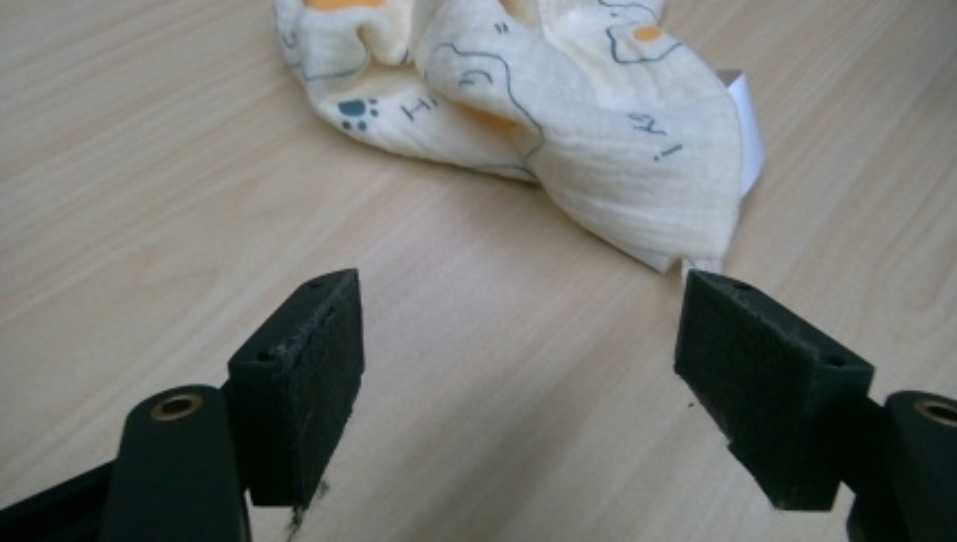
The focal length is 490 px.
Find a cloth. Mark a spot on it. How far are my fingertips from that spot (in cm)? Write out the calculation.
Where the fingertips would meet: at (520, 303), depth: about 11.4 cm
Cloth: at (540, 91), depth: about 14.0 cm
Forward = object depth - fingertip depth = 14.0 - 11.4 = 2.6 cm
Right of the fingertips: about 0.8 cm
Down from the fingertips: about -5.9 cm
Total distance = sqrt(forward^2 + right^2 + down^2) = sqrt(2.6^2 + 0.8^2 + (-5.9)^2) = 6.5 cm
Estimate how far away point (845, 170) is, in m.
0.18
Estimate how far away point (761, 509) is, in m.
0.13
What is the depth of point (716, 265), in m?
0.16
